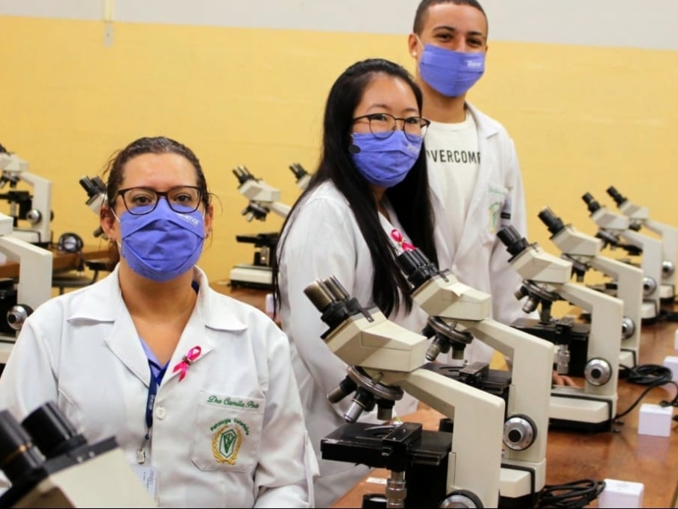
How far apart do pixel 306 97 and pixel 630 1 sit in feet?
5.92

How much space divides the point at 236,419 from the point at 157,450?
0.46 feet

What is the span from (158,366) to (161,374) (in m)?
0.02

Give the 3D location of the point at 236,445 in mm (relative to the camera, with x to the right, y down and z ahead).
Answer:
(-171, 321, 1683)

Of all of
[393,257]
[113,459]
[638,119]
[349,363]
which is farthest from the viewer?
[638,119]

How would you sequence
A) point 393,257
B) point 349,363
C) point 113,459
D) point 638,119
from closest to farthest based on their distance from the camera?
1. point 113,459
2. point 349,363
3. point 393,257
4. point 638,119

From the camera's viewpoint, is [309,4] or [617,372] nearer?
[617,372]

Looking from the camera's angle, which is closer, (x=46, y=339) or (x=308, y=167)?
(x=46, y=339)

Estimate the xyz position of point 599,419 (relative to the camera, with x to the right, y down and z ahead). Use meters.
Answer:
(0.60, 0.38, 2.30)

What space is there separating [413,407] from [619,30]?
3458 mm

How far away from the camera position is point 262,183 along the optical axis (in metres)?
4.73

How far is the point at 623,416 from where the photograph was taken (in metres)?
2.47

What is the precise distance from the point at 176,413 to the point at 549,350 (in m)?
0.69

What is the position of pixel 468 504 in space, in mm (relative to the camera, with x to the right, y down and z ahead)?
(196, 378, 1518)

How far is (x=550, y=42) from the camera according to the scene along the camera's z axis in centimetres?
532

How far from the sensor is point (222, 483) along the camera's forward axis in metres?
1.66

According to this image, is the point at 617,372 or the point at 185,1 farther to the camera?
the point at 185,1

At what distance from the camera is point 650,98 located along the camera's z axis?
524cm

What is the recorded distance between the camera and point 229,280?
4816 millimetres

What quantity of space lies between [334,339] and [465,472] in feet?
0.98

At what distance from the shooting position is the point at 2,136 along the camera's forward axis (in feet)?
20.1

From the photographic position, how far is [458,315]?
180cm

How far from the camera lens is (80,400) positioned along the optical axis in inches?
63.6
